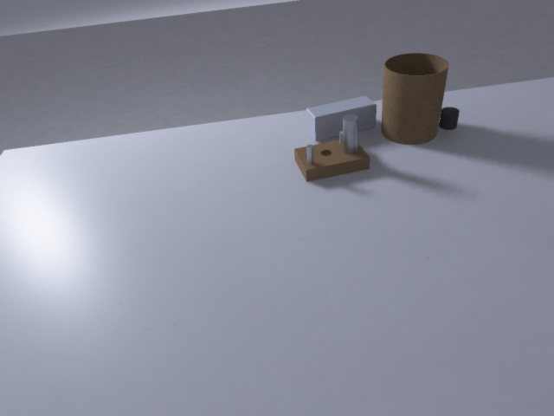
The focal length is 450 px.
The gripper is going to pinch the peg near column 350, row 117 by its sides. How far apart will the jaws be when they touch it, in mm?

17

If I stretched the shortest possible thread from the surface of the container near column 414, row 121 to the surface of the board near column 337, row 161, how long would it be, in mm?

48

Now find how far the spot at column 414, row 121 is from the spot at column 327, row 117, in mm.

107

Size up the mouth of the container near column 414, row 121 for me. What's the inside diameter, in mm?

72

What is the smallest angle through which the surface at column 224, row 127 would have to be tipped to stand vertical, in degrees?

90

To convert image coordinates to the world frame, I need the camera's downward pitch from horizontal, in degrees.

38

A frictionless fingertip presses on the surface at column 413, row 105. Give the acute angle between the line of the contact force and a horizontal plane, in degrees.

1

